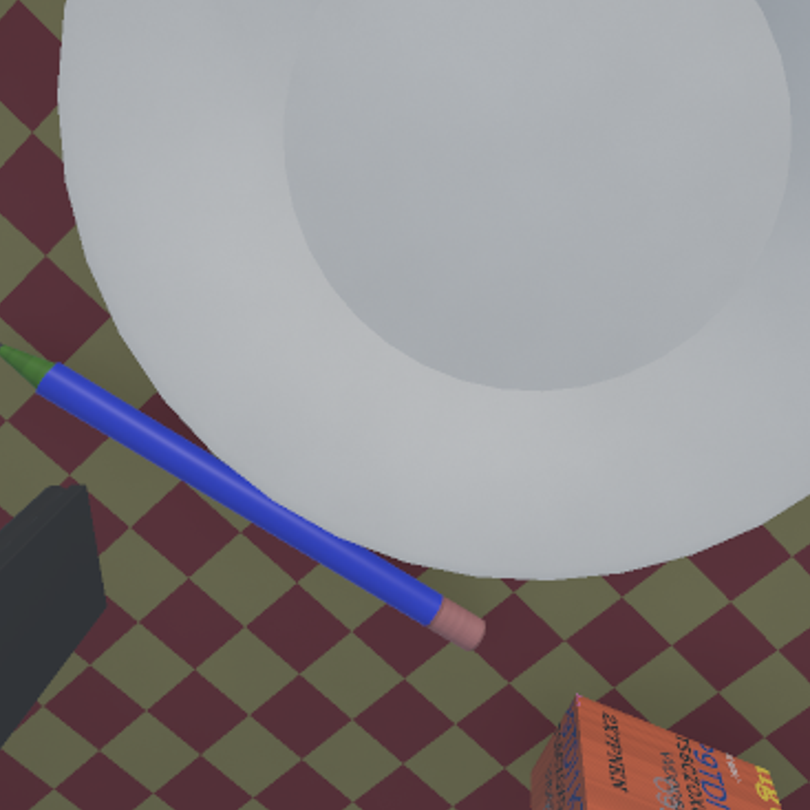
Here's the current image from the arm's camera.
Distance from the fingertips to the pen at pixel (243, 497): 6 inches.
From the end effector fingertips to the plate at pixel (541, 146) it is 5 inches.
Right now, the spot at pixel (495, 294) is 5 inches from the gripper tips.
